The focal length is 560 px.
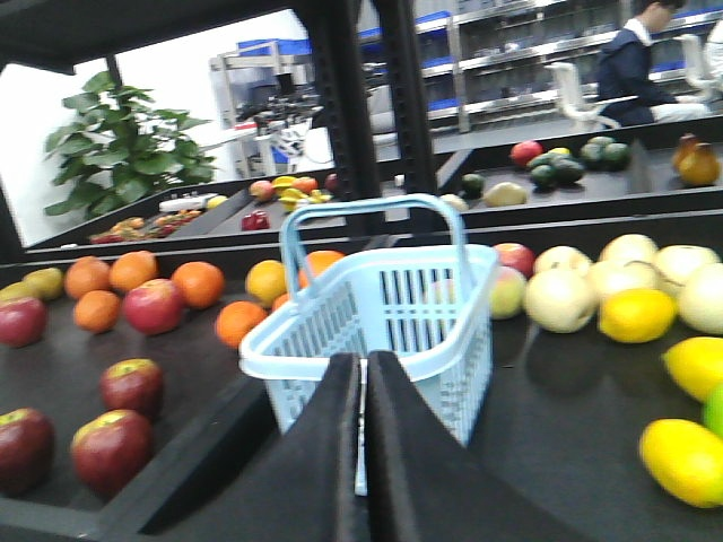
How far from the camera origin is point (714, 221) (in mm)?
837

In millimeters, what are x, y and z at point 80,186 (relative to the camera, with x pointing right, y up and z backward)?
(-1490, 363, -3020)

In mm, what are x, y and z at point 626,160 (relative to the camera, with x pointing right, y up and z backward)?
(675, 237, -1423)

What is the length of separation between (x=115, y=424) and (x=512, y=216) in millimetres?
749

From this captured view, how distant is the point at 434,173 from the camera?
1043 millimetres

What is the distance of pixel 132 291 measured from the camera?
3.180ft

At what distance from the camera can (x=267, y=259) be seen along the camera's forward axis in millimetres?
1152

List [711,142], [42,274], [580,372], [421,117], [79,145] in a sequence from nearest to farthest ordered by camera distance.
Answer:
[580,372] → [421,117] → [42,274] → [711,142] → [79,145]

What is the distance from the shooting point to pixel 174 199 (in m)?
2.032

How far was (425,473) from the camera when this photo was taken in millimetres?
74

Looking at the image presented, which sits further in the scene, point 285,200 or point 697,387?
point 285,200

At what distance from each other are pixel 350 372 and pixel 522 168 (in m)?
1.623

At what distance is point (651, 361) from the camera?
0.627 m

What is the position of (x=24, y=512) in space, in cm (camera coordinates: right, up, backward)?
(-27.7, -21.4, -46.7)

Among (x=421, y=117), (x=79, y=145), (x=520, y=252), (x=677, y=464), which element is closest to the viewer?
(x=677, y=464)

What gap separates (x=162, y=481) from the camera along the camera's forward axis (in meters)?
0.477

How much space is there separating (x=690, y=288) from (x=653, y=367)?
11.0cm

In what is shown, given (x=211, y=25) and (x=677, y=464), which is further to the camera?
(x=211, y=25)

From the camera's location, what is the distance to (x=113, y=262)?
4.242 feet

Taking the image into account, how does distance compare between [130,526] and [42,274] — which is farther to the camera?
[42,274]

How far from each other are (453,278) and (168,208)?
1558mm

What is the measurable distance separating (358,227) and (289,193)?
0.668 m

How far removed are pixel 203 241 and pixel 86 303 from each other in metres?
0.352
